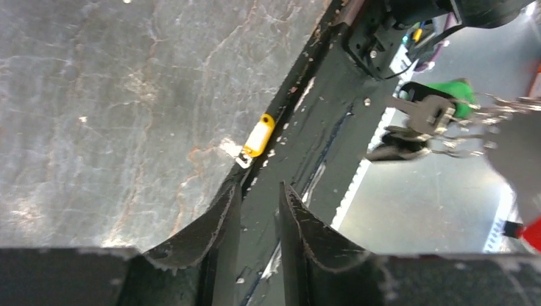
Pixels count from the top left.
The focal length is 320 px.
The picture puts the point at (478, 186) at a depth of 21.1 in.
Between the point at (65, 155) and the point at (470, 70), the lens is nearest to the point at (65, 155).
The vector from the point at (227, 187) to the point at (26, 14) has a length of 7.8 in.
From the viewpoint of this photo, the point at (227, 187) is 11.7 in away.
